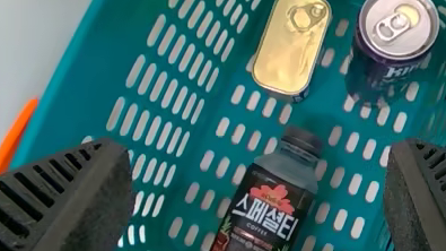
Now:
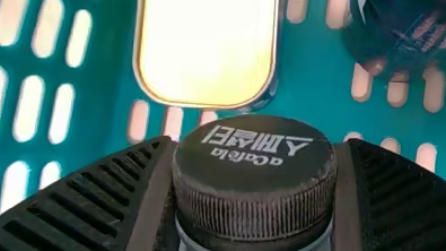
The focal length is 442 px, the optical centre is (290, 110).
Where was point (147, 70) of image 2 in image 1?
[256, 70]
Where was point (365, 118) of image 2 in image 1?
[346, 120]
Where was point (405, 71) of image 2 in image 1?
[370, 102]
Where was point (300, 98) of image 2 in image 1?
[318, 103]
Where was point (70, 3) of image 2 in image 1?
[229, 34]
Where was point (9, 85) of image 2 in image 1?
[203, 62]
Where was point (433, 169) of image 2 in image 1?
[373, 152]
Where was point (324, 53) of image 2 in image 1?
[335, 85]
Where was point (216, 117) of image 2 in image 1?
[276, 101]
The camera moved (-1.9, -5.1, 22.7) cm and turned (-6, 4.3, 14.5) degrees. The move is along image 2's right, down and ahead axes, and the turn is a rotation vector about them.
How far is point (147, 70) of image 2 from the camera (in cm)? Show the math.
Same point in image 1: (256, 70)
Lens distortion: small
With the camera's turn undone = (256, 70) rotated by (6, -4.3, -14.5) degrees = (207, 37)
Disparity in x = 207 - 147 = 60 px
Pixels from centre = 207 - 290 = -83 px
Depth = (focal length × move right - pixels from centre × move ahead) / disparity = (442 × (-1.9) - (-83) × 22.7) / 60 = (-839.8 - (-1884.1)) / 60 = 1044.3 / 60 = 17.4 cm
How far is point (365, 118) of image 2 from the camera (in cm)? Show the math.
Same point in image 1: (346, 120)
Lens distortion: small
With the camera's turn undone = (346, 120) rotated by (6, -4.3, -14.5) degrees = (308, 64)
Disparity in x = 308 - 365 = -57 px
Pixels from centre = 308 - 290 = 18 px
Depth = (focal length × move right - pixels from centre × move ahead) / disparity = (442 × (-1.9) - 18 × 22.7) / (-57) = (-839.8 - 408.6) / (-57) = -1248.4 / (-57) = 21.9 cm
